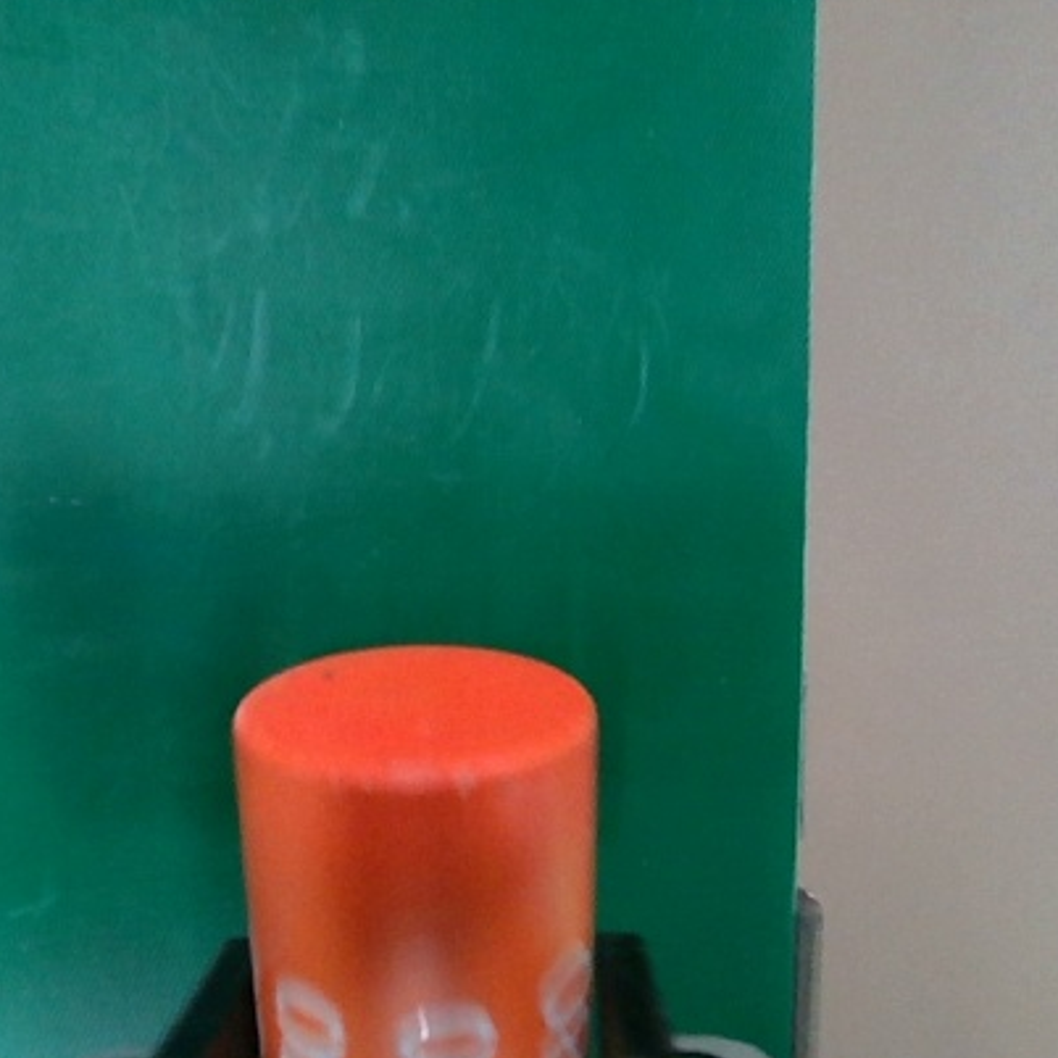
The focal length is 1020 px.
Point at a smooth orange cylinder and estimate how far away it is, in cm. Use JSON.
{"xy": [414, 777], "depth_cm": 12.2}
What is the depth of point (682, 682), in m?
0.179
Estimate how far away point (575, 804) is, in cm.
13.3
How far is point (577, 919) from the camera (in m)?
0.137
